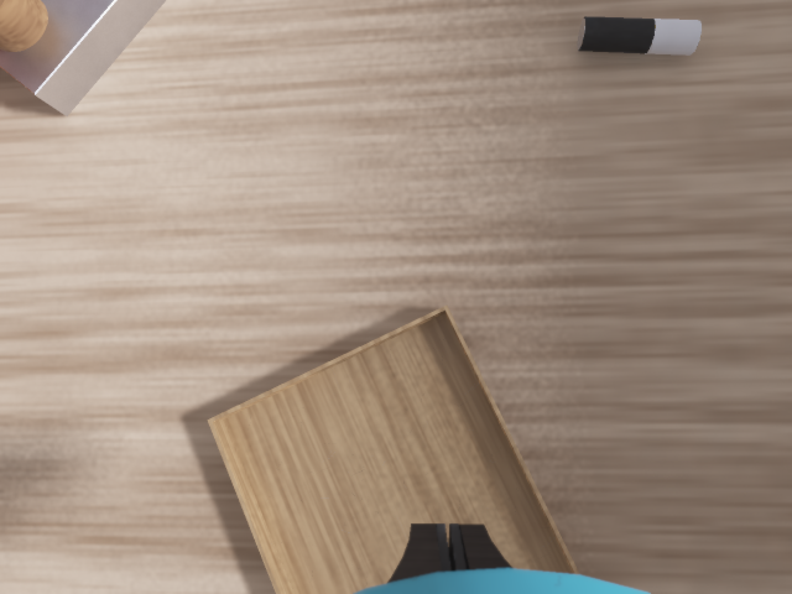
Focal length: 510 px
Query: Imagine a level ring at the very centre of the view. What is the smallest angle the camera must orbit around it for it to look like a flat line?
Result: About 81°
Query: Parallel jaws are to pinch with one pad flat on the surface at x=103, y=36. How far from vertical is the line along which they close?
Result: About 90°
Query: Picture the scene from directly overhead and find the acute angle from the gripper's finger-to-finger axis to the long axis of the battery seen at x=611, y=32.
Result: About 5°
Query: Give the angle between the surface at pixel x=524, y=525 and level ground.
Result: About 0°
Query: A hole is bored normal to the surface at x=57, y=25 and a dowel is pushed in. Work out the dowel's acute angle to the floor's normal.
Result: About 0°
